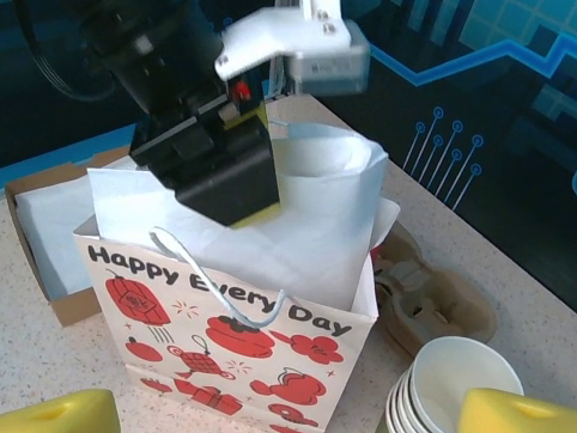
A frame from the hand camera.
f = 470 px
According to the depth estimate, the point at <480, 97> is 0.637 m from the camera.
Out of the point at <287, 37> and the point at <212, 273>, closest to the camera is the point at <287, 37>.
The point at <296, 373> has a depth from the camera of 0.360 m.
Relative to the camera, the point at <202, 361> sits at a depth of 0.397 m.
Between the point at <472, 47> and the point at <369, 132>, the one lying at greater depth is the point at <369, 132>.
